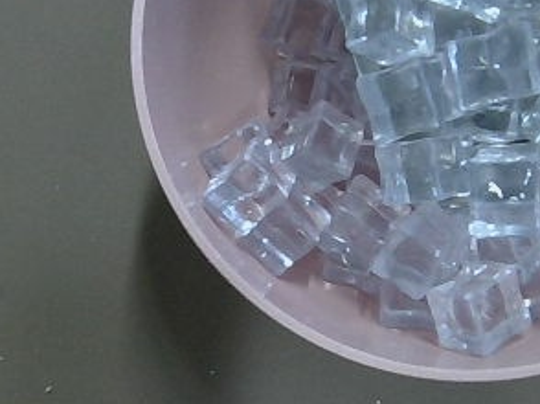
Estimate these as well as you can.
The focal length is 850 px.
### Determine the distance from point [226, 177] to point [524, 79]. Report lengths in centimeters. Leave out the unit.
9.8

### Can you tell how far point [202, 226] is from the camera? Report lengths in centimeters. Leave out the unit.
26.0

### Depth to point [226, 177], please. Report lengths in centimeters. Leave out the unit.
28.4

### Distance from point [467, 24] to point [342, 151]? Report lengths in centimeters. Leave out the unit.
5.8

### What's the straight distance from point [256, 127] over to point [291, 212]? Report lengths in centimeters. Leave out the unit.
3.6

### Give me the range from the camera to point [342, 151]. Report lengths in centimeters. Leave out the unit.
29.6

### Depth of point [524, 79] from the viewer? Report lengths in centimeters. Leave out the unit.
26.3

